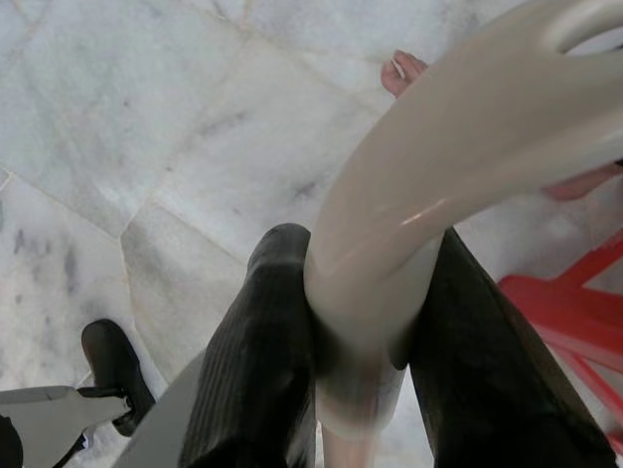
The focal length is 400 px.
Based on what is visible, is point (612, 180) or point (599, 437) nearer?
point (599, 437)

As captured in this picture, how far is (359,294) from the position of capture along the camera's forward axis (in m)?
0.060

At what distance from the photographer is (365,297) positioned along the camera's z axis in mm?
61

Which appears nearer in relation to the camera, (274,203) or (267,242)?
(267,242)

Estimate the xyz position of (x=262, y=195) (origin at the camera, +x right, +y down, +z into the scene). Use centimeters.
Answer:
(-7.6, -6.1, 63.3)

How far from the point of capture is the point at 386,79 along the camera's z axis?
60.8cm

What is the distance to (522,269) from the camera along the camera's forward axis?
0.606 meters

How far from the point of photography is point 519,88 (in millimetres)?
62

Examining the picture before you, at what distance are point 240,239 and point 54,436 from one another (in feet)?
1.102

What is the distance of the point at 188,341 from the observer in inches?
25.80

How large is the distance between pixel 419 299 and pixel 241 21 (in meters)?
0.666

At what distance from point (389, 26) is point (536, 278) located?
431 millimetres

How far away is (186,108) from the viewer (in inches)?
25.33

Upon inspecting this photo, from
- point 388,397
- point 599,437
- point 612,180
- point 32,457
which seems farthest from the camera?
point 612,180

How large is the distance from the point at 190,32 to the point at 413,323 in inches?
27.18

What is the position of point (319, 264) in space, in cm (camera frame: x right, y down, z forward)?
(0.1, 0.5, 6.2)

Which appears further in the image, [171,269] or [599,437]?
[171,269]

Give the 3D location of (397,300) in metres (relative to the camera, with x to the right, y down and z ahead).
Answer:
(0.014, 0.011, 0.065)

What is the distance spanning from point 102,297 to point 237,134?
350 mm

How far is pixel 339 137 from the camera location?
620 mm

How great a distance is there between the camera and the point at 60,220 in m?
0.673

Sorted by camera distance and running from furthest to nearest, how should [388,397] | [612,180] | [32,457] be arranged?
[612,180] → [32,457] → [388,397]

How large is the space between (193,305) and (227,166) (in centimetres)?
23.0
